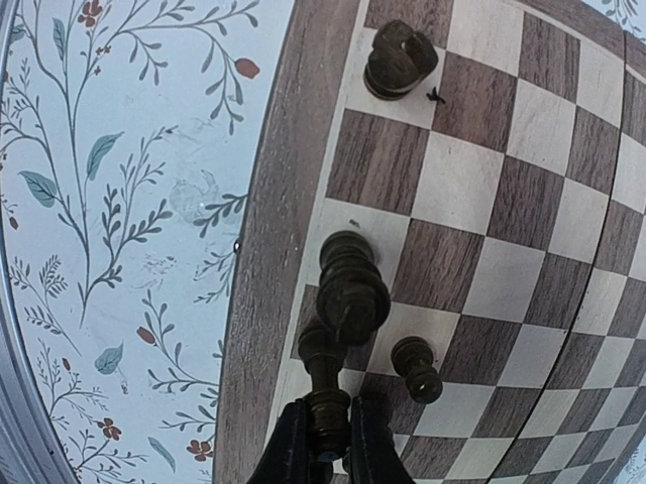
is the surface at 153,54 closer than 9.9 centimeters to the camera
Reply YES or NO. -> NO
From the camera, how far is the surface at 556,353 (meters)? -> about 0.125 meters
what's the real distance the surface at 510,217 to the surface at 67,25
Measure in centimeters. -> about 22.6 centimeters
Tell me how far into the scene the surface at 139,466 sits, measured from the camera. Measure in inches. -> about 6.7 inches
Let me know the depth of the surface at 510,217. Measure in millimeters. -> about 113 millimeters
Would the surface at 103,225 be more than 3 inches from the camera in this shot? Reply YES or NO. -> YES
